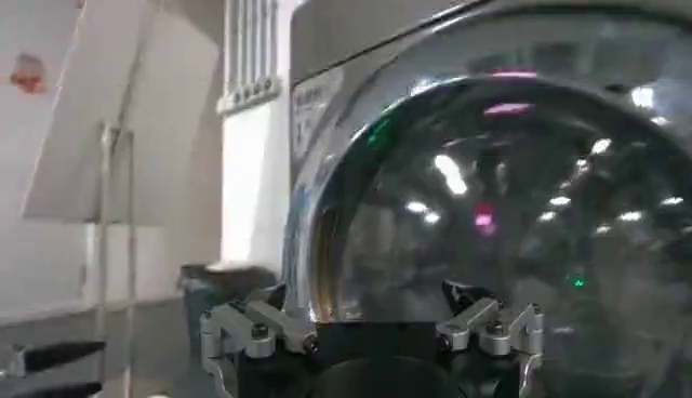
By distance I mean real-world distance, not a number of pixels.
Can you measure the spot at pixel x=13, y=215 to the spot at pixel x=266, y=124?

2.04 meters

For the spot at pixel x=211, y=284 and the spot at pixel x=13, y=215, whose distance to the camera is larger?

The spot at pixel x=13, y=215

The spot at pixel x=266, y=124 — depth?

1.91 meters

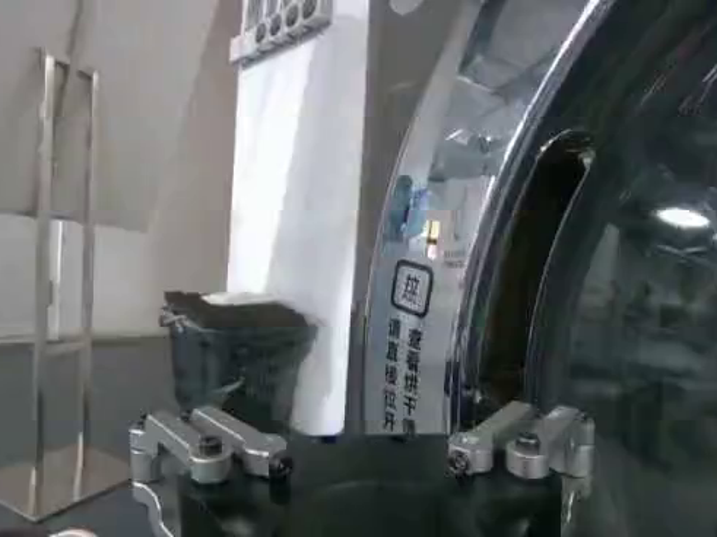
Can you measure the spot at pixel x=85, y=136 to the spot at pixel x=307, y=91?

0.71 meters

For the spot at pixel x=307, y=91 and the spot at pixel x=21, y=314, whose distance to the camera is larger?

The spot at pixel x=21, y=314

The spot at pixel x=85, y=136 — depth?

1.18 meters

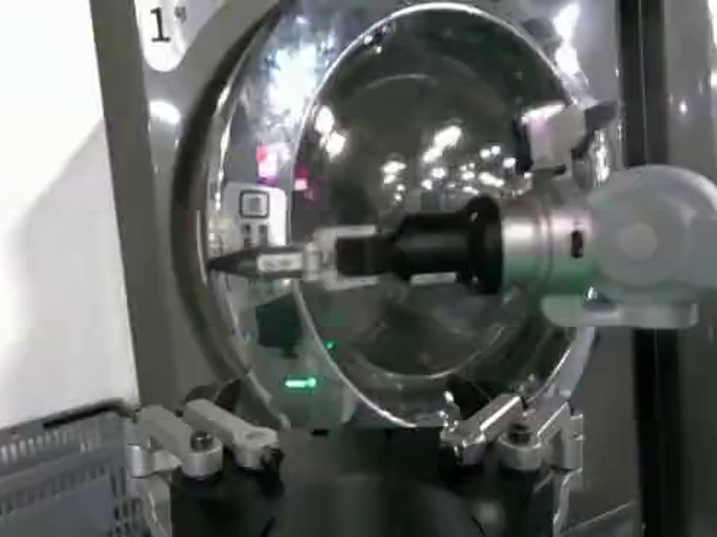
Can you measure the spot at pixel x=383, y=264 to the spot at pixel x=183, y=231?

0.26 meters

For the spot at pixel x=202, y=178 and the spot at pixel x=34, y=453, whose distance to the camera is larger?

The spot at pixel x=34, y=453

The spot at pixel x=692, y=457 — depth?

0.73 meters

